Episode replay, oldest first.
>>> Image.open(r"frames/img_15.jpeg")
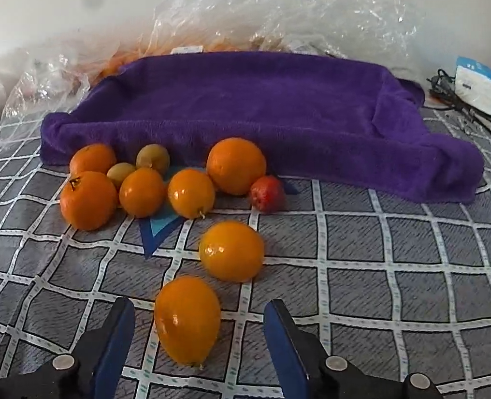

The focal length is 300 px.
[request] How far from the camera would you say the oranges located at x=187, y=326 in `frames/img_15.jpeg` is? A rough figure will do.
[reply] Maybe 0.12 m.
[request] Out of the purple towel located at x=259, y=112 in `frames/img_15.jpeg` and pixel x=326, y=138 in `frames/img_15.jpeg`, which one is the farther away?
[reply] The purple towel located at x=259, y=112 in `frames/img_15.jpeg` is farther.
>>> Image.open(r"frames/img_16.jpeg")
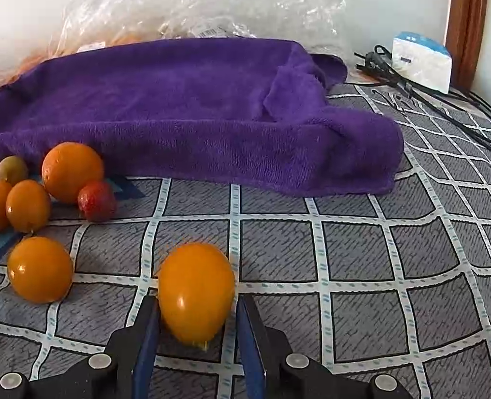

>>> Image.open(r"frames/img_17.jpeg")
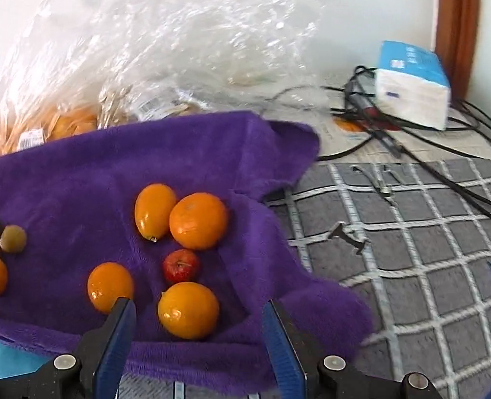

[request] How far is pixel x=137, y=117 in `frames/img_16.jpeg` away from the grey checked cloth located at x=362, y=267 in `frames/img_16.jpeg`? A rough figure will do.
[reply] ~0.20 m
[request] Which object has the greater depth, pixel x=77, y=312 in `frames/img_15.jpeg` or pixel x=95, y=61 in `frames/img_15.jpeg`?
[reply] Pixel x=95, y=61 in `frames/img_15.jpeg` is further away.
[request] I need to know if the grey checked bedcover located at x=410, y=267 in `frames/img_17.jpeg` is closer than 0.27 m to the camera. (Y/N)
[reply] Y
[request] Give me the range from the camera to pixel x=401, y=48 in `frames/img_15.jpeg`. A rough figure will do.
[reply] Pixel x=401, y=48 in `frames/img_15.jpeg` sits about 0.38 m away.
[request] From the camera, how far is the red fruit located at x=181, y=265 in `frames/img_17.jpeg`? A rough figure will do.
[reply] Roughly 0.18 m from the viewpoint.
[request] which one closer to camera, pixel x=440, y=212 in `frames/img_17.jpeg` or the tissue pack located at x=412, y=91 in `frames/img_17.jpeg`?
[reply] Pixel x=440, y=212 in `frames/img_17.jpeg` is nearer.
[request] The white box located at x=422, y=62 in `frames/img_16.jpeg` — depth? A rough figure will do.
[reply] Maybe 0.32 m.
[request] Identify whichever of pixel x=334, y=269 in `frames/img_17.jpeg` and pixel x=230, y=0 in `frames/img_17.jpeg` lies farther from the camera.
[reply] Pixel x=230, y=0 in `frames/img_17.jpeg` is more distant.
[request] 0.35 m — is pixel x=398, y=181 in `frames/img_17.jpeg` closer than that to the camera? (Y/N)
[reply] Y
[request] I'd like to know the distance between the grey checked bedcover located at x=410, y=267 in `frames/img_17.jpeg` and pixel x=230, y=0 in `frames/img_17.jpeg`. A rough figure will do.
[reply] Just about 0.29 m.
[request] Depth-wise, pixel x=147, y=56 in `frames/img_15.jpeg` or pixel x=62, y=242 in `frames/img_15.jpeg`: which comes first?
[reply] Pixel x=62, y=242 in `frames/img_15.jpeg` is in front.
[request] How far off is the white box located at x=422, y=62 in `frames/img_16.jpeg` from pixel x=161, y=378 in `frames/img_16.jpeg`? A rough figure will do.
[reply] About 0.44 m, straight-line.
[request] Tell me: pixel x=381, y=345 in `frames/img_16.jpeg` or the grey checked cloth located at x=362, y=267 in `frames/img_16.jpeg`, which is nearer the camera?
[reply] That would be pixel x=381, y=345 in `frames/img_16.jpeg`.
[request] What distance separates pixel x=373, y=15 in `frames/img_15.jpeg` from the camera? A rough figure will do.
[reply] Close to 0.36 m.
